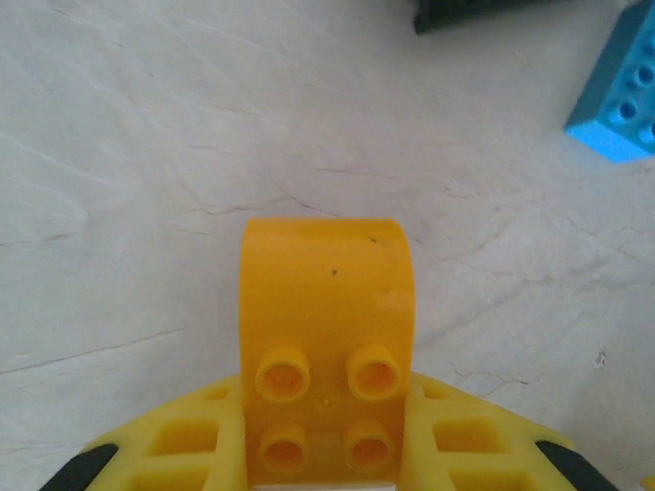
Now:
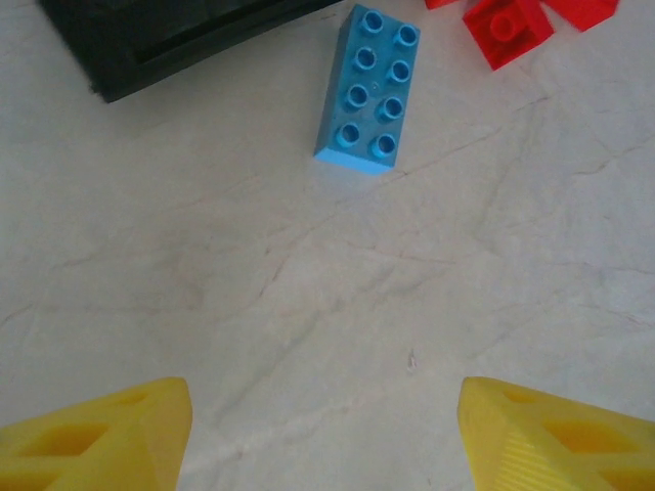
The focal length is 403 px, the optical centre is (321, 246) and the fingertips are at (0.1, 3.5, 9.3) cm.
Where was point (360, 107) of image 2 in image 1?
[643, 88]
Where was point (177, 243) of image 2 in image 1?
[421, 178]
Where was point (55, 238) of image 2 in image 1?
[326, 145]
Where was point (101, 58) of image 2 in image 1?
out of view
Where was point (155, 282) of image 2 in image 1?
[394, 207]
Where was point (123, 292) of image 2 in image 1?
[366, 207]
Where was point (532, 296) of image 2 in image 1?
out of view
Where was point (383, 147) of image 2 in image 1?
[652, 133]
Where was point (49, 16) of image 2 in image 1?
out of view
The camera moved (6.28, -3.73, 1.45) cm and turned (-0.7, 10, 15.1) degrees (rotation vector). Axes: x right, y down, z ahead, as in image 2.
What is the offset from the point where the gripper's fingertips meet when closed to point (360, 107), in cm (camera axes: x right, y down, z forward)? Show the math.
Match in image 1: (643, 88)
Lens distortion: small
Corrected for the turn = (643, 88) rotated by (0.7, -10, -15.1) degrees = (498, 36)
Shift in x = 498 − 360 = 138 px
Pixels from centre = 498 − 321 = 177 px
Depth = (focal length × move right − pixels from centre × move ahead) / shift = (403 × 6.28 − 177 × 1.45) / 138 = (2530.84 − 256.65) / 138 = 2274.19 / 138 = 16.5 cm
Right of the camera = (x − centre x) × depth / focal length = (360 − 321) × 16.5 / 403 = 1.6 cm
Down from the camera = (y − centre y) × depth / focal length = (107 − 246) × 16.5 / 403 = -5.7 cm
Offset = (right, down, depth) − fingertips = (1.6, -5.7, 16.5) − (0.1, 3.5, 9.3) = (1.5, -9.2, 7.2) cm
Would closing now pinch that exact spot? no
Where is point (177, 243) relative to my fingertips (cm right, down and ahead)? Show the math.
Match in image 1: (421, 178)
Lens distortion: small
Corrected for the turn = (421, 178) rotated by (0.7, -10, -15.1) degrees = (329, 160)
Shift in x = 329 − 177 = 152 px
Pixels from centre = 329 − 321 = 8 px
Depth = (focal length × move right − pixels from centre × move ahead) / shift = (403 × 6.28 − 8 × 1.45) / 152 = (2530.84 − 11.6) / 152 = 2519.24 / 152 = 16.6 cm
Right of the camera = (x − centre x) × depth / focal length = (177 − 321) × 16.6 / 403 = -5.9 cm
Down from the camera = (y − centre y) × depth / focal length = (243 − 246) × 16.6 / 403 = -0.1 cm
Offset = (right, down, depth) − fingertips = (-5.9, -0.1, 16.6) − (0.1, 3.5, 9.3) = (-6.0, -3.6, 7.3) cm
Would closing now pinch that exact spot? no
